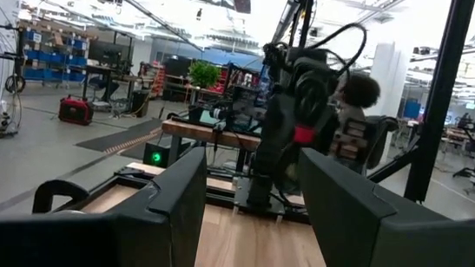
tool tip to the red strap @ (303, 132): 25.0 cm.
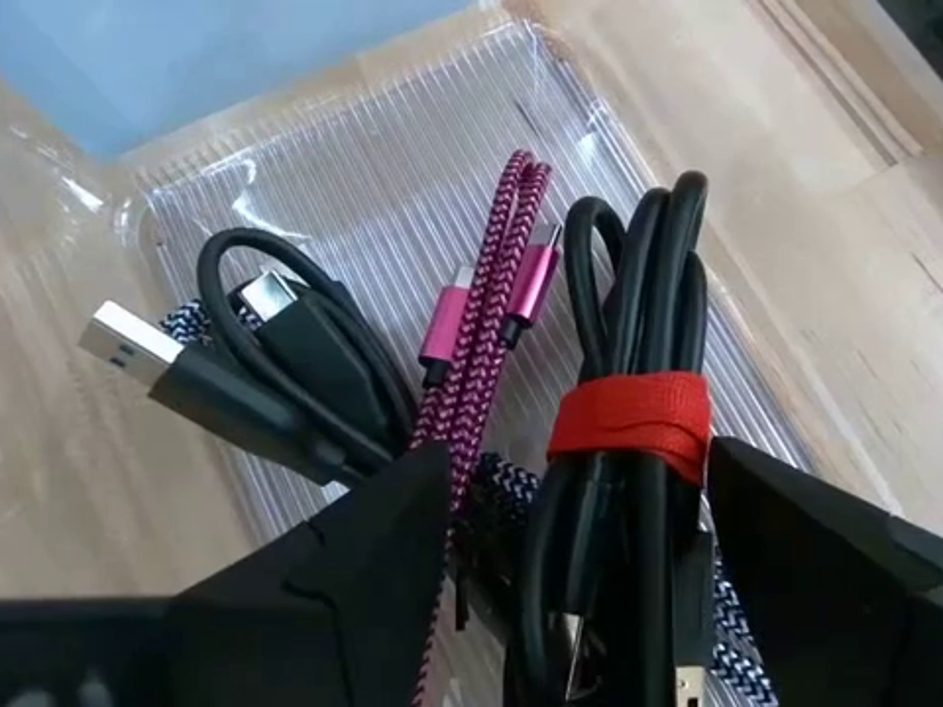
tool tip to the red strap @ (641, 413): 1.2 cm.
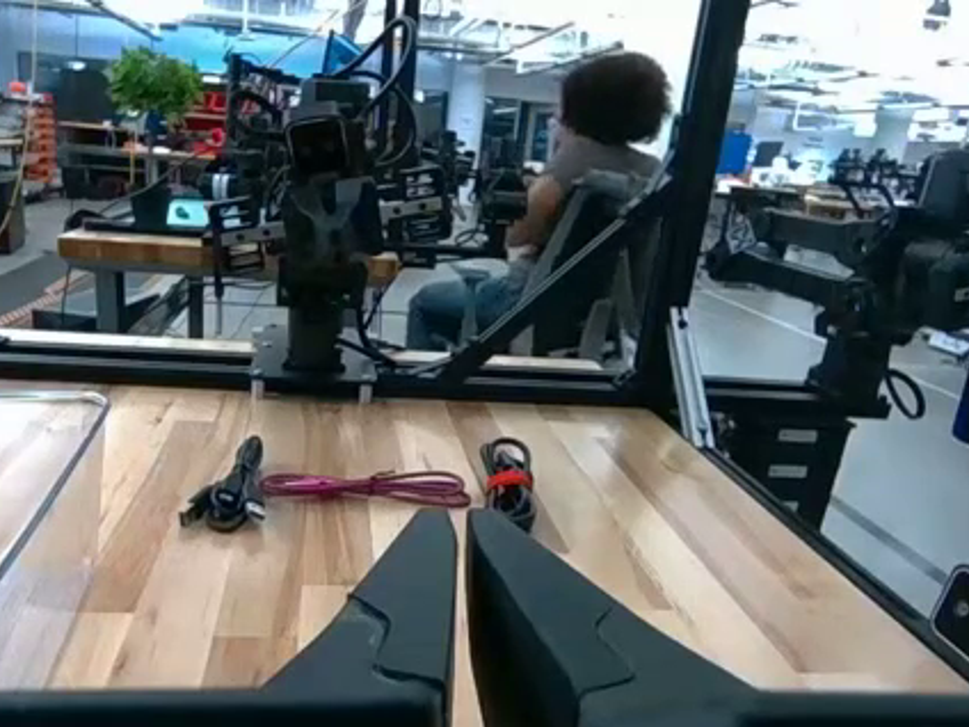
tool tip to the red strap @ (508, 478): 43.2 cm.
